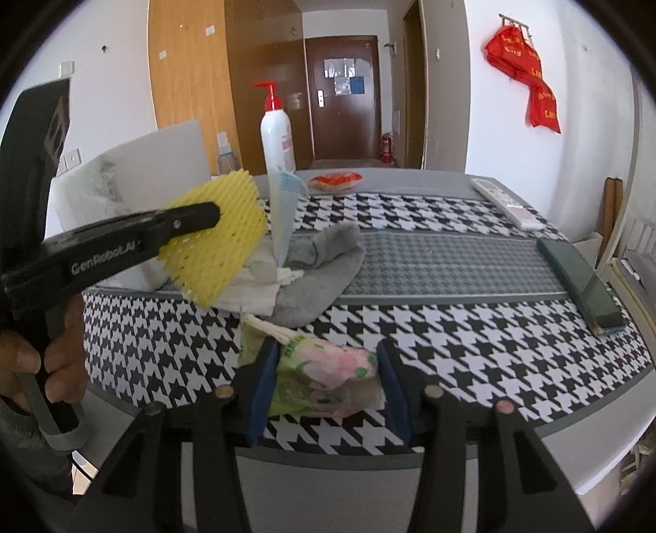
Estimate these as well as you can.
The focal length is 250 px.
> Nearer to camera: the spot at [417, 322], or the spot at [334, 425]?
The spot at [334, 425].
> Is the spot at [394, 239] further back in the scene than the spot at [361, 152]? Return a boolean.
False
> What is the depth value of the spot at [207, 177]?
Roughly 29.9 centimetres.
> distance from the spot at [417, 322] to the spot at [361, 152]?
Roughly 382.9 centimetres.
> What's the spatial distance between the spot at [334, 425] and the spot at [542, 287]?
Roughly 24.2 centimetres.
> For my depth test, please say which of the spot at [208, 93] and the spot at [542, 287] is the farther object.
The spot at [208, 93].
